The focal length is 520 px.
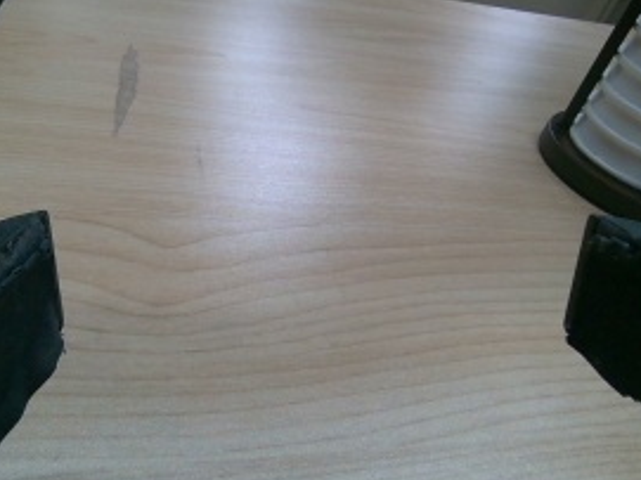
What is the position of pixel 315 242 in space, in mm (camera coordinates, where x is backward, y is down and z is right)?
(-193, 1, -2)

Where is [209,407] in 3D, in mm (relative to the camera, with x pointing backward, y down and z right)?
(-134, 44, -30)

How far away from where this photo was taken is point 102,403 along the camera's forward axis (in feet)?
0.417

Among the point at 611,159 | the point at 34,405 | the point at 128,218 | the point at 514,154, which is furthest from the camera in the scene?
the point at 514,154

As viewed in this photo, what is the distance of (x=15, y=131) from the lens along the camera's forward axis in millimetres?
197

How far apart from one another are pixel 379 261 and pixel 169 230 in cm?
7.8

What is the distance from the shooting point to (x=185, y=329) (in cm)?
15.0

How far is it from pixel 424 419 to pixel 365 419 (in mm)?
18

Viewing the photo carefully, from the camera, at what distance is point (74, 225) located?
0.168m

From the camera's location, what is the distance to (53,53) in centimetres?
25.0

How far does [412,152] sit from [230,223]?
4.46 inches

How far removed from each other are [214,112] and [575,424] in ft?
0.625

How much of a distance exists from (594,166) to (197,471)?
238mm

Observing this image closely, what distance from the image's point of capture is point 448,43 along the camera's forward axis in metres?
0.396

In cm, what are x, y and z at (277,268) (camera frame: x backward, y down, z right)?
(-17.8, 1.0, -1.5)

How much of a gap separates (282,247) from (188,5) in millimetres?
237

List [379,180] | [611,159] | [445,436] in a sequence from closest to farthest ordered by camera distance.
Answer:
[445,436]
[379,180]
[611,159]

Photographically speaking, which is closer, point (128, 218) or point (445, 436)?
point (445, 436)

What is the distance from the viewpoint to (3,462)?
0.111 m

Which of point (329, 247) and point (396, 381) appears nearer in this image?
point (396, 381)

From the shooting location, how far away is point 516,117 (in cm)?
32.5

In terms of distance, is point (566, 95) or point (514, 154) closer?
point (514, 154)

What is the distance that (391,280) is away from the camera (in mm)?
188
